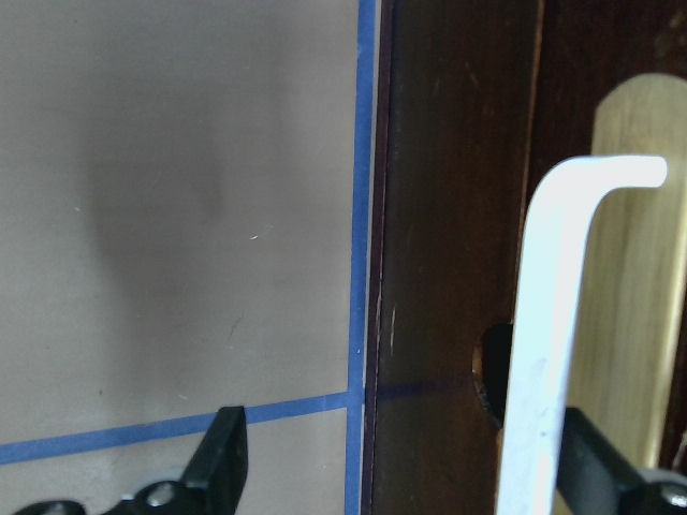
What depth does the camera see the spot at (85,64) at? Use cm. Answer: 22.2 centimeters
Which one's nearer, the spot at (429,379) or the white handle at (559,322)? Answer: the white handle at (559,322)
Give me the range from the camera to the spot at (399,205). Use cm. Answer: 24.9 centimeters
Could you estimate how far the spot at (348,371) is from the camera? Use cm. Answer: 29.3 centimeters
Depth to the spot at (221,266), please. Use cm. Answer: 25.9 centimeters
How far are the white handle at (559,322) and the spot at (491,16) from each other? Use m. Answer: 0.118 meters
